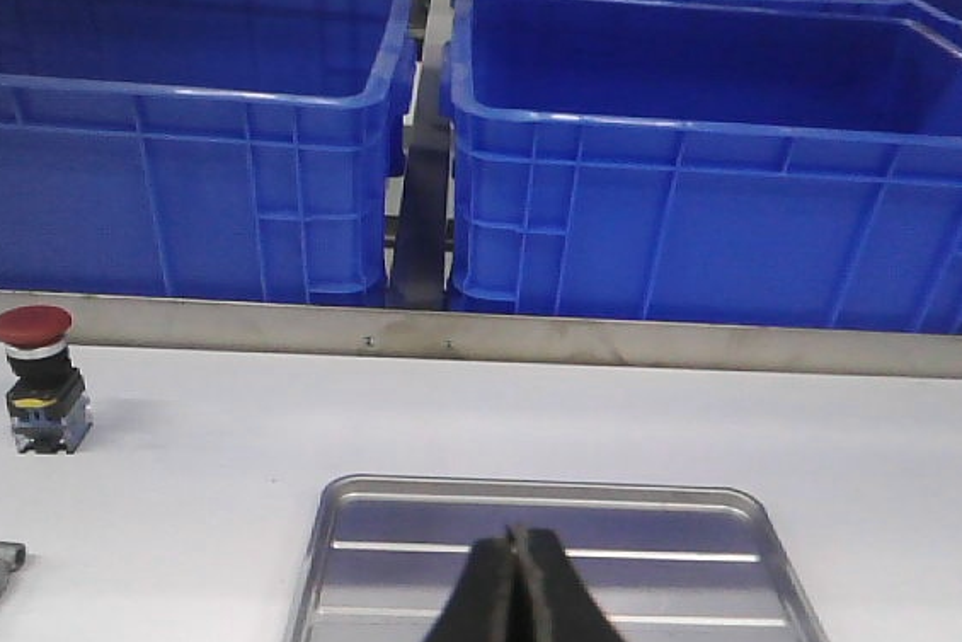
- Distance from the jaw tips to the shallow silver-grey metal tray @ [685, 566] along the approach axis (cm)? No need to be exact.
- Approx. 27 cm.
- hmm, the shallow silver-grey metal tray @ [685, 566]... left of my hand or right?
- Right.
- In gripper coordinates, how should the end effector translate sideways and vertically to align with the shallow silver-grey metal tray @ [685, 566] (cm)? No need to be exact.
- Right by 9 cm, down by 17 cm.
